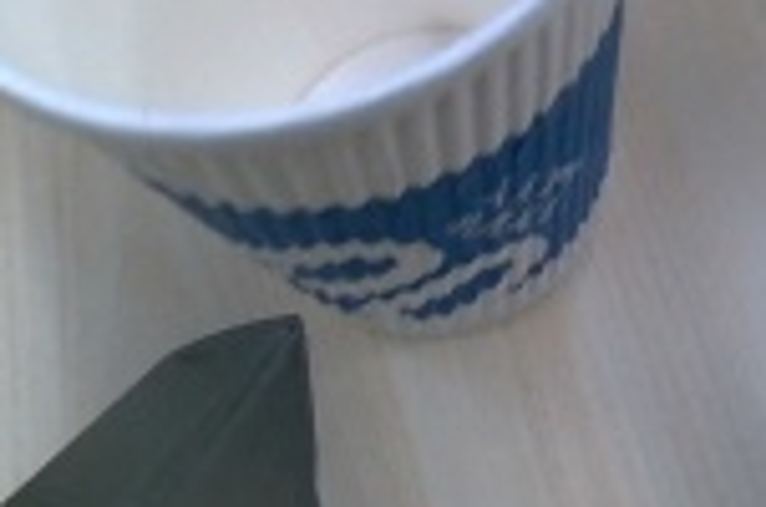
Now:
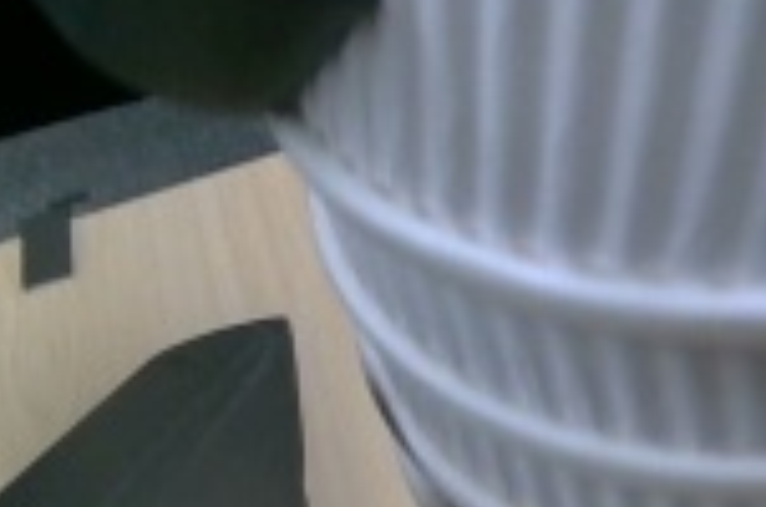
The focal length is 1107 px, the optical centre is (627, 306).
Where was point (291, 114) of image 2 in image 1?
moved
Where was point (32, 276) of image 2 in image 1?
out of view
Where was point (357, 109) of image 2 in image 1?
moved
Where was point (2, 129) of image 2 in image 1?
out of view
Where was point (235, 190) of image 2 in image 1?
out of view
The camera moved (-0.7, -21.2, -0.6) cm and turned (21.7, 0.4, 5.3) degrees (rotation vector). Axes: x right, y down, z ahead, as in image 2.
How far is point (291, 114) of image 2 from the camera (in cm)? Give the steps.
Same point in image 1: it moved, so can't triangulate
Depth by eye ≈ 7.2 cm
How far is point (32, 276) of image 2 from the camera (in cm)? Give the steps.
Same point in image 1: out of view, so can't triangulate
Depth by eye ≈ 46.4 cm
